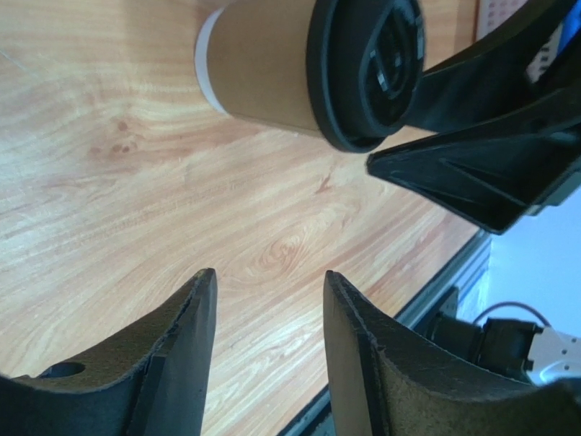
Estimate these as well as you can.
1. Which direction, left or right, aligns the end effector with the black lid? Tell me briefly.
Right, I think.
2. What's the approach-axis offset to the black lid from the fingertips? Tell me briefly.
4.0 in more.
